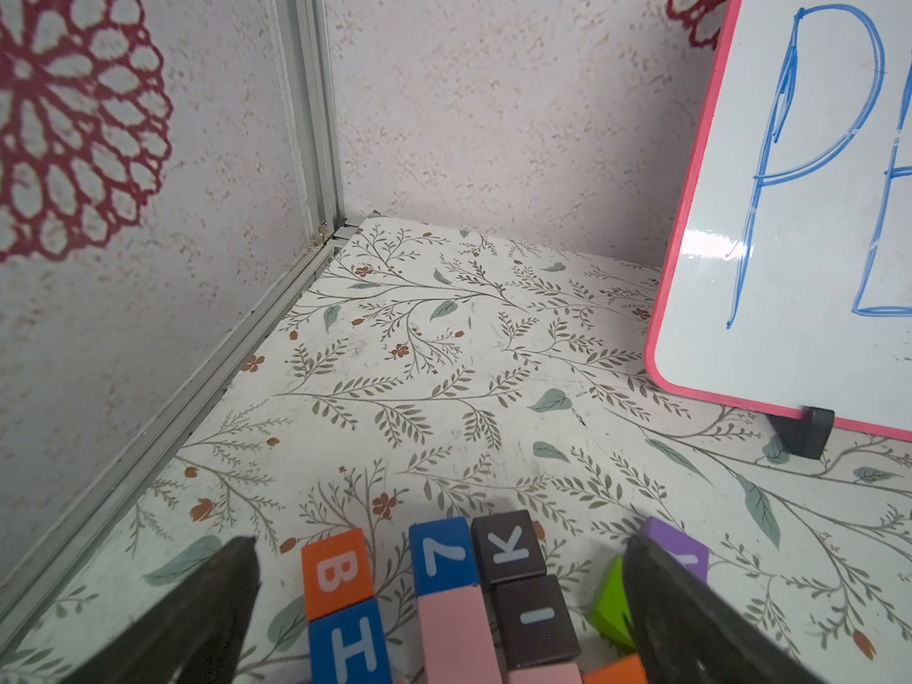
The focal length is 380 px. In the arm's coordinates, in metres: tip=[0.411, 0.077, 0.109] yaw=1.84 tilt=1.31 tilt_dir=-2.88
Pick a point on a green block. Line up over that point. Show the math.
Green block: at (608, 616)
Spot straight below the gripper: (442, 649)
Gap right in the image ≈ 0.074 m
Gap up in the image ≈ 0.012 m
Image right, in the arm's axes = (cos(yaw), sin(yaw)) = (cos(1.84), sin(1.84)) = (-0.266, 0.964)
Image up, in the arm's axes = (-sin(yaw), cos(yaw)) = (-0.964, -0.266)
Move = gap right × image right + gap up × image up = 0.074 × (-0.266, 0.964) + 0.012 × (-0.964, -0.266) = (-0.031, 0.068) m
Target = tip + move = (0.411, 0.077) + (-0.031, 0.068) = (0.380, 0.145) m
Distance to move = √((-0.031)² + 0.068²) = 0.075 m
Lined up already (within 0.02 m)? 0.075 ≥ 0.02, so no
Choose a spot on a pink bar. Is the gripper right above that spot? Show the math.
Pink bar: at (456, 635)
Spot straight below the gripper: (442, 649)
Gap right in the image ≈ 0.005 m
Gap up in the image ≈ 0.005 m
Image right, in the arm's axes = (cos(yaw), sin(yaw)) = (cos(1.84), sin(1.84)) = (-0.266, 0.964)
Image up, in the arm's axes = (-sin(yaw), cos(yaw)) = (-0.964, -0.266)
Move = gap right × image right + gap up × image up = 0.005 × (-0.266, 0.964) + 0.005 × (-0.964, -0.266) = (-0.006, 0.003) m
Target = tip + move = (0.411, 0.077) + (-0.006, 0.003) = (0.405, 0.080) m
Distance to move = √((-0.006)² + 0.003²) = 0.007 m
Lined up (within 0.02 m)? 0.007 < 0.02, so yes
